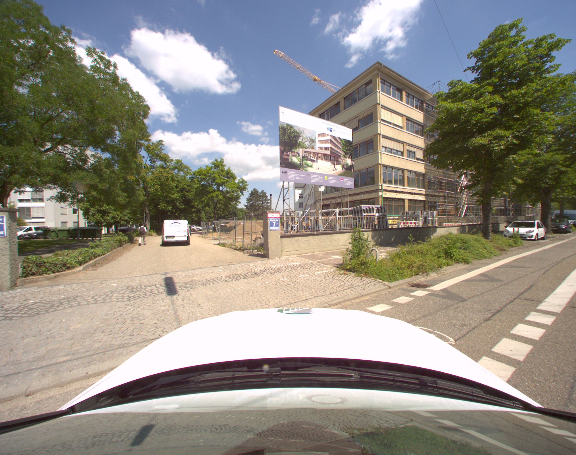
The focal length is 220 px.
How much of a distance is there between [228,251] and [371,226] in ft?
27.5

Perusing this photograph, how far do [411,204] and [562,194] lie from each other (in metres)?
15.0

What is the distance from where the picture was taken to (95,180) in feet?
38.0

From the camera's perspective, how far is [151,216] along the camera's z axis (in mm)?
36049

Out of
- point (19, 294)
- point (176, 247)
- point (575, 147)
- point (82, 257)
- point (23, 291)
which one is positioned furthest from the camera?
point (575, 147)

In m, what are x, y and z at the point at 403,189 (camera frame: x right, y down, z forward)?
(15.73, -5.12, 30.28)

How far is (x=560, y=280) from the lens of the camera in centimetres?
516

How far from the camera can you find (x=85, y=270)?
711 centimetres

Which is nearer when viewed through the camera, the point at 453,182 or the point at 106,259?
the point at 106,259

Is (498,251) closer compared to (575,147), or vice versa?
(498,251)

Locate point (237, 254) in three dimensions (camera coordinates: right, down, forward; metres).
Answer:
(-2.62, 1.35, 10.27)

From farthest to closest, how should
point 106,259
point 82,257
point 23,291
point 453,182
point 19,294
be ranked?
point 453,182
point 106,259
point 82,257
point 23,291
point 19,294

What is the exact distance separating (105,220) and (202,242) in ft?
98.2

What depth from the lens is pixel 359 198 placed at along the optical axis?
30330 millimetres

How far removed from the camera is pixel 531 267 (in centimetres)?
655

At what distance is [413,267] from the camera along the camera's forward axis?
6.87m

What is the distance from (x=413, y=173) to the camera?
1295 inches

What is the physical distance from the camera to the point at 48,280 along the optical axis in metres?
5.87

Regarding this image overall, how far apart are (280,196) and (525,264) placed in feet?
31.7

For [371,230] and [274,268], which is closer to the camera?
[274,268]

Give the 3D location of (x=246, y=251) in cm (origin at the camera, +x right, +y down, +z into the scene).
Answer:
(-227, 126, 1074)

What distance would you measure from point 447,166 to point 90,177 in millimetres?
20313

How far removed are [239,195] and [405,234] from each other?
83.9 feet
